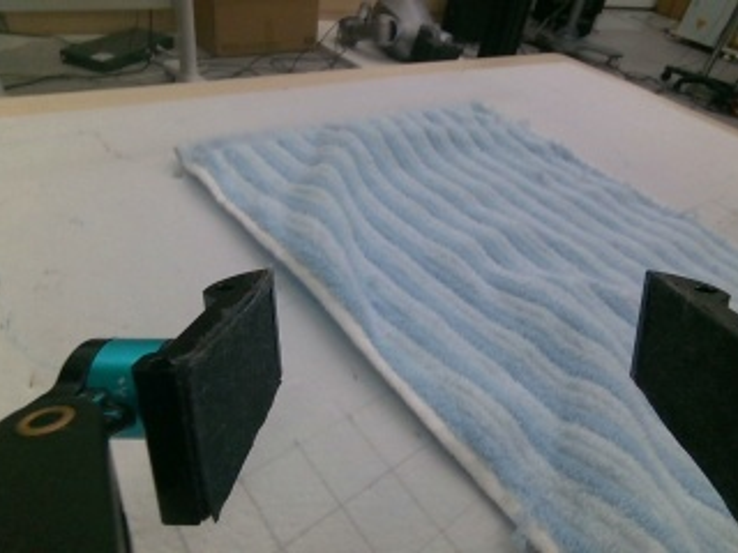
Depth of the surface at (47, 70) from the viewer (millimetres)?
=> approx. 1858 mm
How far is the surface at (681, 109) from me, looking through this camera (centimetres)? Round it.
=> approx. 53 cm
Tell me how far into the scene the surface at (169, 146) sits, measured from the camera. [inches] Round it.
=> approx. 12 in
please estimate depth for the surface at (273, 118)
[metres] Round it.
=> approx. 0.35 m
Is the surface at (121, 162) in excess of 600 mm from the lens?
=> no
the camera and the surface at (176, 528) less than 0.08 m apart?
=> no
